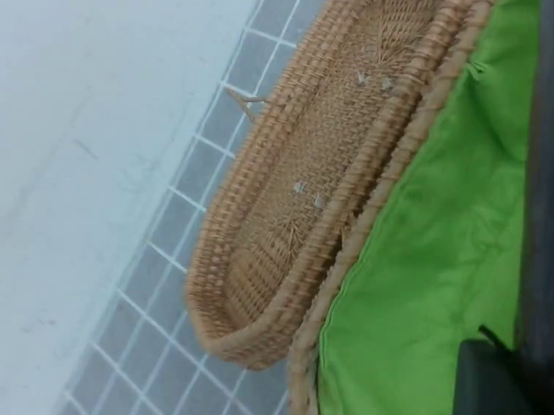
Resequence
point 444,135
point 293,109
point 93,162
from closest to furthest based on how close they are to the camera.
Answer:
point 444,135 < point 293,109 < point 93,162

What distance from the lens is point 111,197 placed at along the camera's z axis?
0.56 meters

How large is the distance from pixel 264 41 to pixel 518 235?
12.02 inches

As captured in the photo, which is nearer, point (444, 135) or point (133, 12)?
point (444, 135)

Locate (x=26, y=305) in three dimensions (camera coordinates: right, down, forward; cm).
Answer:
(-20.1, 7.9, 55.7)

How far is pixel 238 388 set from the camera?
0.47 meters

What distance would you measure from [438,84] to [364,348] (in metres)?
0.12

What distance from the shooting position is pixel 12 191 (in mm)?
518

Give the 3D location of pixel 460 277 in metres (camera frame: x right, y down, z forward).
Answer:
(0.092, 0.035, 0.328)

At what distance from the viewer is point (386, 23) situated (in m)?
0.39

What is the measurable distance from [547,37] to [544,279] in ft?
0.10

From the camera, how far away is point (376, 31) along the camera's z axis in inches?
15.72

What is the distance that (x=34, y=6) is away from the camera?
482 mm

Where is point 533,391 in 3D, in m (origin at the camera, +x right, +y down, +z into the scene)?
(0.037, 0.026, 0.093)

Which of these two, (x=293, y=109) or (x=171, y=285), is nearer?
(x=293, y=109)

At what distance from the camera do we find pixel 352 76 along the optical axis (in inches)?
15.90

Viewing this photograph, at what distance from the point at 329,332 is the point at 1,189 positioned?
1.072 feet

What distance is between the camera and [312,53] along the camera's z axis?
0.42 meters

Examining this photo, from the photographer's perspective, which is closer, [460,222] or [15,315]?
[460,222]

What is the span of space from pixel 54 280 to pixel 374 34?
1.091ft

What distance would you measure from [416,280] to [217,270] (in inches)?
6.89

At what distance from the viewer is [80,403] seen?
584 millimetres

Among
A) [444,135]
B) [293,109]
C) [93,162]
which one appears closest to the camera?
[444,135]
